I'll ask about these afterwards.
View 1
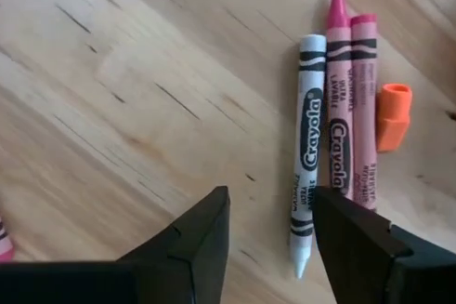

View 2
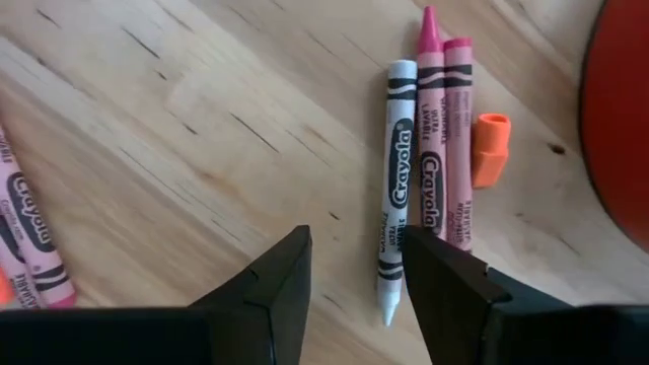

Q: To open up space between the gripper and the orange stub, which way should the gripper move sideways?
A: left
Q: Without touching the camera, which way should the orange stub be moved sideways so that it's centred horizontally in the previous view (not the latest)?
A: left
